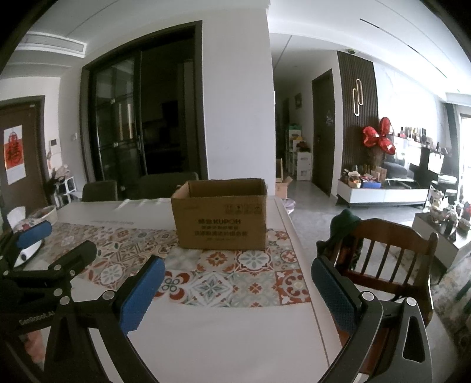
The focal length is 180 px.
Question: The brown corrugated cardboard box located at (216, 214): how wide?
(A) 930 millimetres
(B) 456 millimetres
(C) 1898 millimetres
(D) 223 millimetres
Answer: (D) 223 millimetres

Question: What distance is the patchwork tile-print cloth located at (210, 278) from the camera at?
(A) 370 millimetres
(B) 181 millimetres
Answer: (A) 370 millimetres

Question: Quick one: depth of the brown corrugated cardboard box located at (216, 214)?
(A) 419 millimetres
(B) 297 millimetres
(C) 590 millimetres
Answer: (A) 419 millimetres

